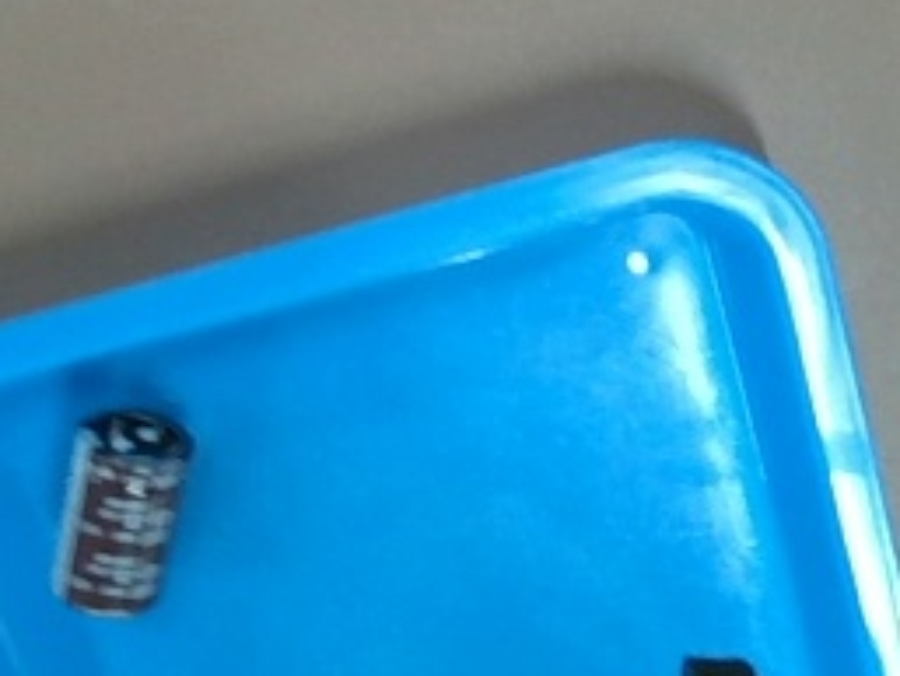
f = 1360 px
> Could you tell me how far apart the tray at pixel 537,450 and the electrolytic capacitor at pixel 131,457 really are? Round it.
11 cm.
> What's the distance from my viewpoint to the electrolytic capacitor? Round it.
34 cm.
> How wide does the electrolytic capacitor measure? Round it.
3 cm.
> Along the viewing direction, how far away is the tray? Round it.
36 cm.
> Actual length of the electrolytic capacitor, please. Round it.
5 cm.
